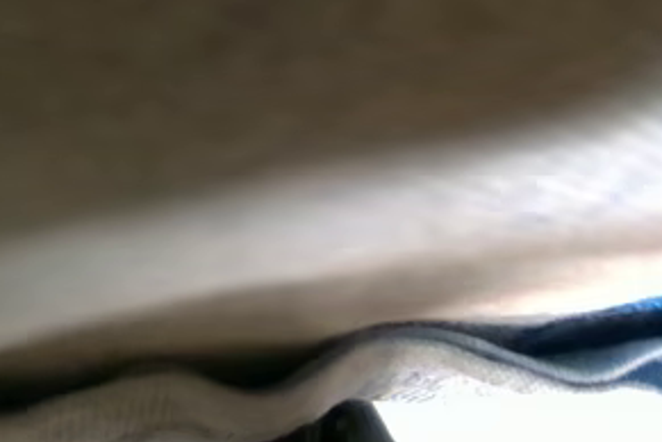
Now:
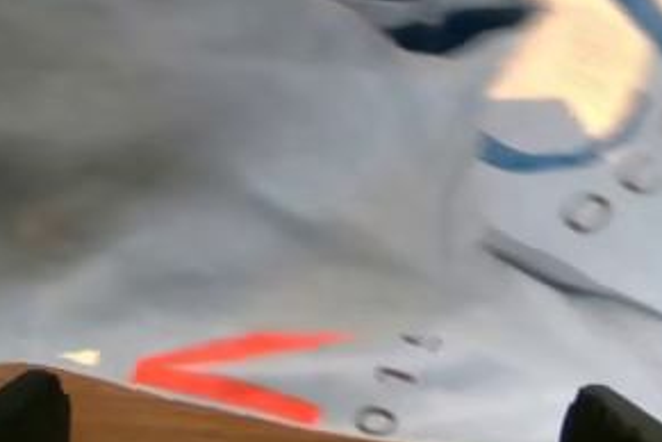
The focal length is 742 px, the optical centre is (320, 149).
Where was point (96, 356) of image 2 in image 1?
out of view
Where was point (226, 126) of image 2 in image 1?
out of view
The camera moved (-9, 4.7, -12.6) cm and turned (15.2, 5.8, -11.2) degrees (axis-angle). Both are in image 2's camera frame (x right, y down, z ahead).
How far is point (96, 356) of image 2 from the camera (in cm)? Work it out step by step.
Match in image 1: out of view, so can't triangulate
Estimated depth ≈ 19.9 cm
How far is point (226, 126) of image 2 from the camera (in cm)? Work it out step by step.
Match in image 1: out of view, so can't triangulate
Estimated depth ≈ 17.4 cm
